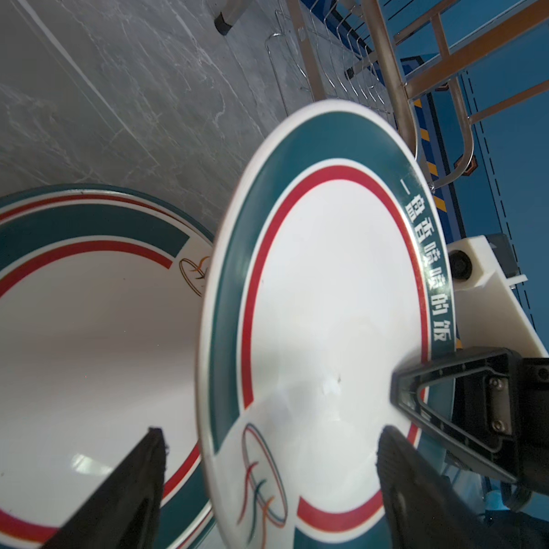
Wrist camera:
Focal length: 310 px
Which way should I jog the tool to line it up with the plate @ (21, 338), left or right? Left.
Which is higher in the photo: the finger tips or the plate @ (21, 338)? The plate @ (21, 338).
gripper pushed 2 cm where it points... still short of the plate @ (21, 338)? Yep.
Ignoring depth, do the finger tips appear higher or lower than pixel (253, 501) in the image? Higher.
